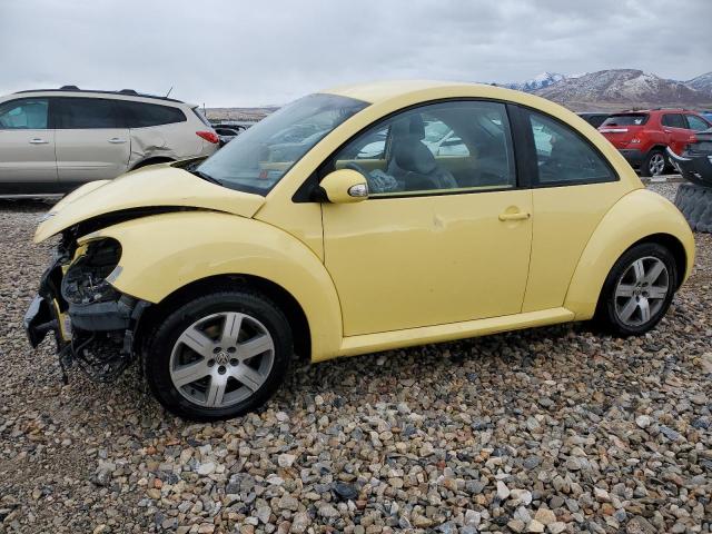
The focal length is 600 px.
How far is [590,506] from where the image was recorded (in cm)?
255

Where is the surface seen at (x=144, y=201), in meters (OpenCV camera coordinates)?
(-1.03, -0.31, 2.91)

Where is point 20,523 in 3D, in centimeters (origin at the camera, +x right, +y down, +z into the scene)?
(-135, 103, 242)

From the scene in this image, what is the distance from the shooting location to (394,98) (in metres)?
3.23

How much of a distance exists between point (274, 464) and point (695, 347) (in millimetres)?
2973

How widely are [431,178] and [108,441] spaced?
2.13 m

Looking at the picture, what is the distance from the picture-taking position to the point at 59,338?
303 centimetres

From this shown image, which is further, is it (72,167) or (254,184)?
(72,167)

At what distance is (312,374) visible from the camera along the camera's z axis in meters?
3.58

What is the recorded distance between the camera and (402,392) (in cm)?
342

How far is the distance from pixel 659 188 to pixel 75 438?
12.0 metres

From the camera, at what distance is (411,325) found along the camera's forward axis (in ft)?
11.0

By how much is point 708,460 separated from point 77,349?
3063 mm

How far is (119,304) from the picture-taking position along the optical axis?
277 cm

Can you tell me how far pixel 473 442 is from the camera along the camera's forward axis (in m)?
2.97

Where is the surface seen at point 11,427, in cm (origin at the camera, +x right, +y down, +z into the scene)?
(-174, 81, 304)

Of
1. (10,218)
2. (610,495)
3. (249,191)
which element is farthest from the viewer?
(10,218)

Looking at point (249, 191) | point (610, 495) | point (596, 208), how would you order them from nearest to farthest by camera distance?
1. point (610, 495)
2. point (249, 191)
3. point (596, 208)

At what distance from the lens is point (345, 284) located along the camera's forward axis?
3.11m

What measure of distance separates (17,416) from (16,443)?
0.85 ft

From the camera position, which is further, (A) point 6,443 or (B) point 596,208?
(B) point 596,208

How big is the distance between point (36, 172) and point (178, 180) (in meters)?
6.88

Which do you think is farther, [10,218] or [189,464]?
[10,218]
